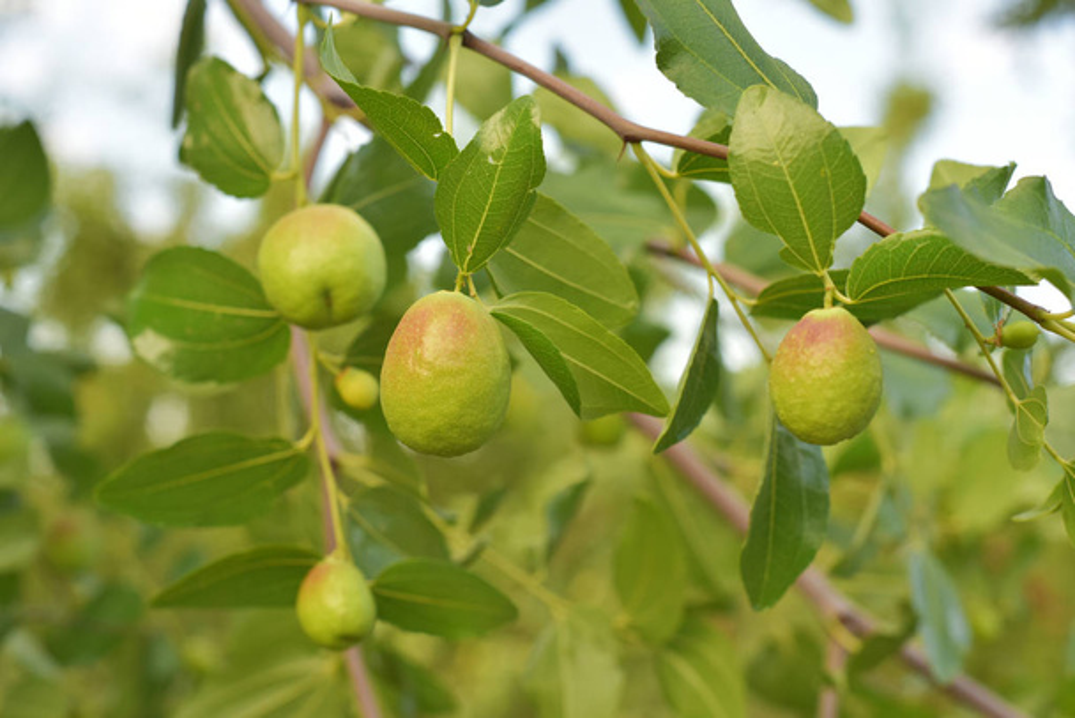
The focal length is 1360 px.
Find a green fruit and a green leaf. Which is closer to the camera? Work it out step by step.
Green fruit: pixel (446, 375), depth ≈ 23.7 cm
Green leaf: pixel (205, 480), depth ≈ 31.1 cm
Comparison: 23.7 < 31.1
Answer: green fruit
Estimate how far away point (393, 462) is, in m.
0.354
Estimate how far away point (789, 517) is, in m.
0.274
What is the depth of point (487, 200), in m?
0.241
